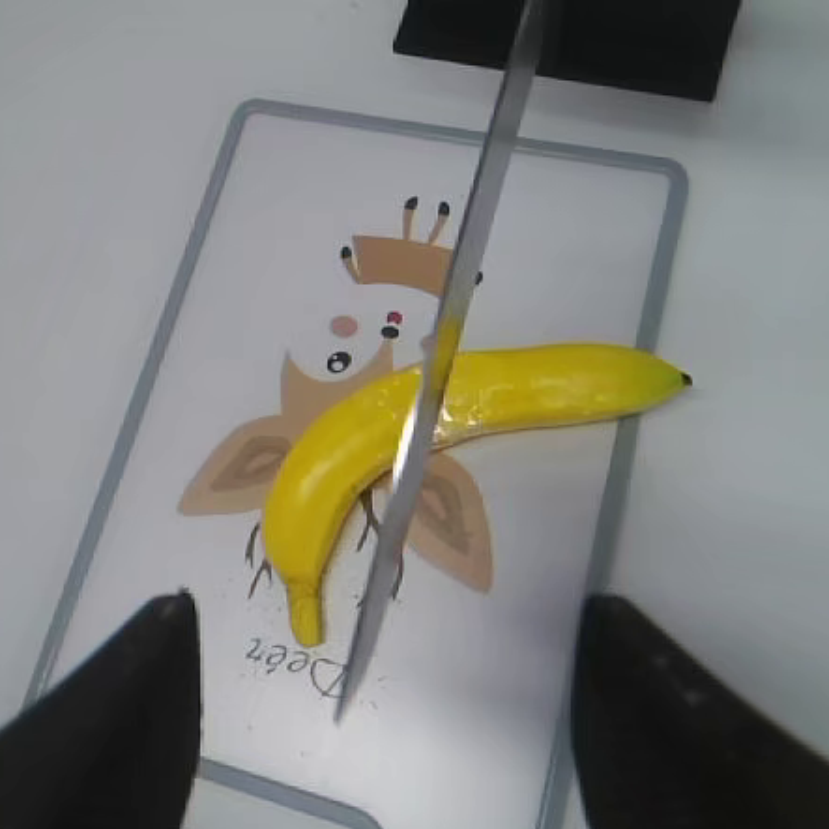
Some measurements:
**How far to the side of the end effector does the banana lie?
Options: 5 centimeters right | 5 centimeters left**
5 centimeters right

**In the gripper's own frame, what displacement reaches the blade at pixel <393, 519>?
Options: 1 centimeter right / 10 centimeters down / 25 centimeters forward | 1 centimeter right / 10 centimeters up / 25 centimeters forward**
1 centimeter right / 10 centimeters down / 25 centimeters forward

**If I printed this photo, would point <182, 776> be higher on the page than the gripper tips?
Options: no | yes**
no

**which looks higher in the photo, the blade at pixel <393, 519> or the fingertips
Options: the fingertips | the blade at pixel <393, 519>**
the blade at pixel <393, 519>

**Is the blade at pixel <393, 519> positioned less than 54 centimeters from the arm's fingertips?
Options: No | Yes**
Yes

